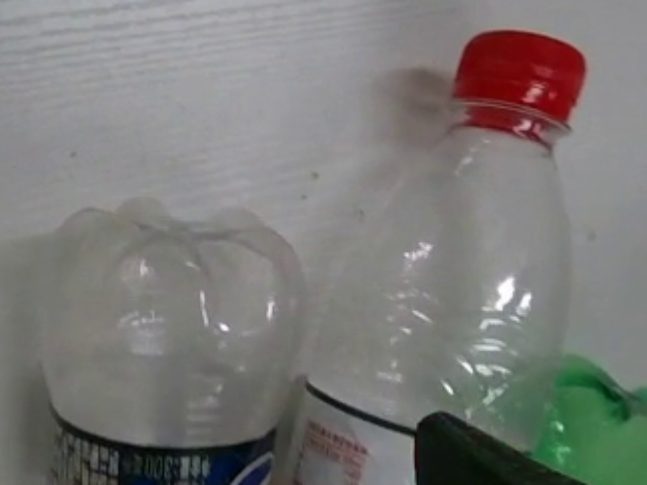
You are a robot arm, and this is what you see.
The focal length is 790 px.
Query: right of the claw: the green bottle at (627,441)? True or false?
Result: True.
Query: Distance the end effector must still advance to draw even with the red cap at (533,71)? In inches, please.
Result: 3.6
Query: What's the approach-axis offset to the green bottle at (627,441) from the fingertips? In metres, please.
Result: 0.029
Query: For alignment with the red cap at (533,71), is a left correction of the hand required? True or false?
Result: False.
